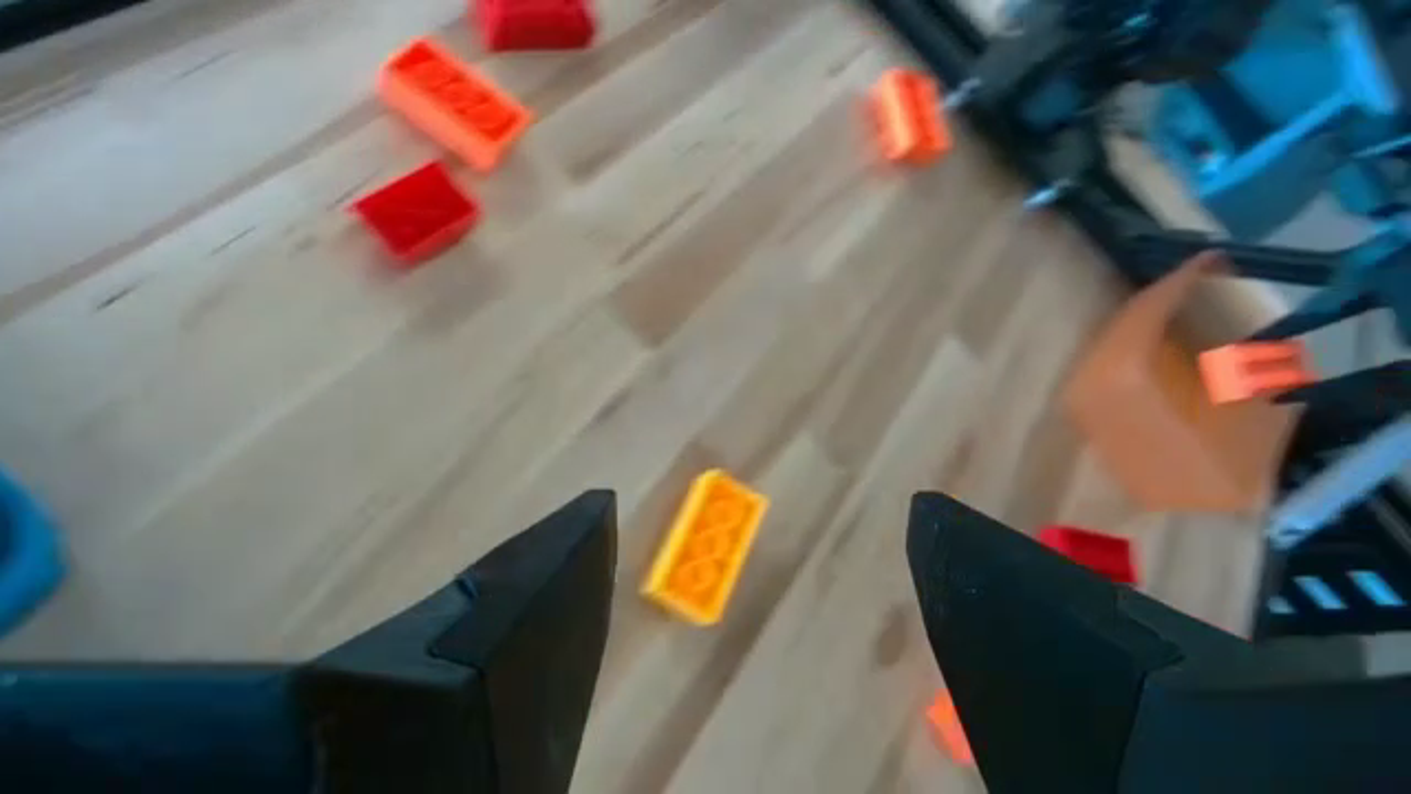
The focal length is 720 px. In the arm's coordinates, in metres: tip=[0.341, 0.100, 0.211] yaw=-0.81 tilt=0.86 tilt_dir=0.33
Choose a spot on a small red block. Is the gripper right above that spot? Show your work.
Small red block: pixel (419, 212)
Spot straight below the gripper: (504, 648)
Error right in the image: about -0.062 m
Error up in the image: about 0.181 m
Image right, in the arm's axes = (cos(yaw), sin(yaw)) = (cos(-0.81), sin(-0.81)) = (0.689, -0.724)
Image up, in the arm's axes = (-sin(yaw), cos(yaw)) = (0.724, 0.689)
Move = error right * image right + error up * image up = -0.062 * (0.689, -0.724) + 0.181 * (0.724, 0.689) = (0.088, 0.170) m
Target = tip + move = (0.341, 0.100) + (0.088, 0.170) = (0.429, 0.270) m
Length of the move = sqrt(0.088^2 + 0.170^2) = 0.191 m
Lined up (within 0.02 m)? 0.191 >= 0.02, so no
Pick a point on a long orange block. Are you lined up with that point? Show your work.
Long orange block: pixel (433, 89)
Spot straight below the gripper: (504, 648)
Error right in the image: about -0.068 m
Error up in the image: about 0.252 m
Image right, in the arm's axes = (cos(yaw), sin(yaw)) = (cos(-0.81), sin(-0.81)) = (0.689, -0.724)
Image up, in the arm's axes = (-sin(yaw), cos(yaw)) = (0.724, 0.689)
Move = error right * image right + error up * image up = -0.068 * (0.689, -0.724) + 0.252 * (0.724, 0.689) = (0.136, 0.223) m
Target = tip + move = (0.341, 0.100) + (0.136, 0.223) = (0.477, 0.323) m
Length of the move = sqrt(0.136^2 + 0.223^2) = 0.261 m
Lined up (within 0.02 m)? 0.261 >= 0.02, so no
